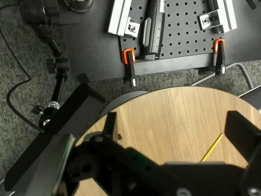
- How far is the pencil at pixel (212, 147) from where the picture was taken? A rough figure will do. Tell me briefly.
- Looking through the camera, the pencil at pixel (212, 147) is about 72 cm away.
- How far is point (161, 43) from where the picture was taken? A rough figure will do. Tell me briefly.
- Looking through the camera, point (161, 43) is about 53 cm away.
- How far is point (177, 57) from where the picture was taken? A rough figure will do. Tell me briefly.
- Looking through the camera, point (177, 57) is about 58 cm away.
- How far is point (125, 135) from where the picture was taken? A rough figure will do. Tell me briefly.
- Looking through the camera, point (125, 135) is about 65 cm away.
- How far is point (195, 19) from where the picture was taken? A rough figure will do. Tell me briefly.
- Looking through the camera, point (195, 19) is about 54 cm away.
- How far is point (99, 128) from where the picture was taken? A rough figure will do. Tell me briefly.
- Looking through the camera, point (99, 128) is about 63 cm away.
